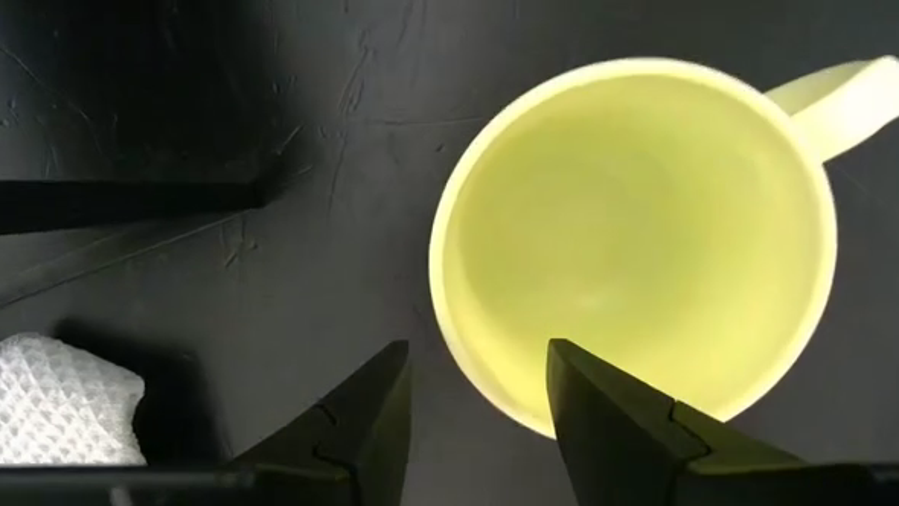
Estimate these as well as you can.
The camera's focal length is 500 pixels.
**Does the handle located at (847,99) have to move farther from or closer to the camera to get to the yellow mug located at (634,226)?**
farther

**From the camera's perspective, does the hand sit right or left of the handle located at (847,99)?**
left

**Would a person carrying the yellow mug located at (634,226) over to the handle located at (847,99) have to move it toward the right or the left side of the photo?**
right

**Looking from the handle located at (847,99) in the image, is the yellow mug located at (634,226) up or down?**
down

